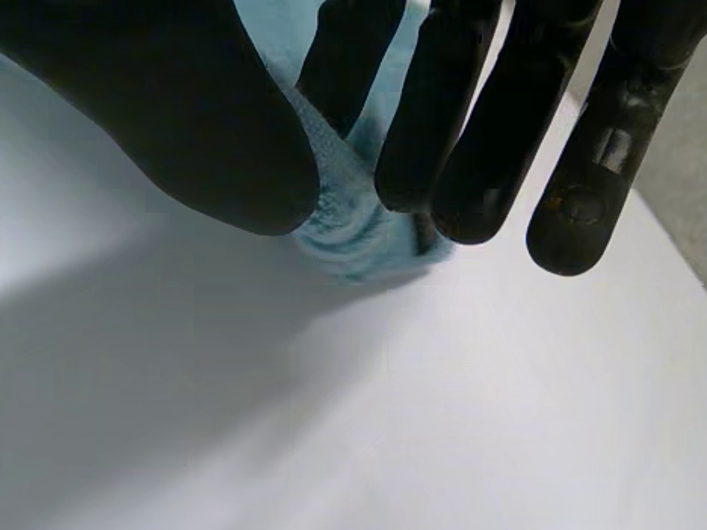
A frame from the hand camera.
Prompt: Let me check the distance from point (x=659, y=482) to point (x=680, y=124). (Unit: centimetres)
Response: 38.9 centimetres

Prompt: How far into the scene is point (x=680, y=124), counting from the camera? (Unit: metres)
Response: 0.615 metres

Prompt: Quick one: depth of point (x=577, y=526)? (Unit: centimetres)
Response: 33.6 centimetres

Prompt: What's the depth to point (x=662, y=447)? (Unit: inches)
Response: 17.2 inches

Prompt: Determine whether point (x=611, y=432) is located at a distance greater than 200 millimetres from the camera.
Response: yes

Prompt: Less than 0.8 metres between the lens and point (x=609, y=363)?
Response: yes

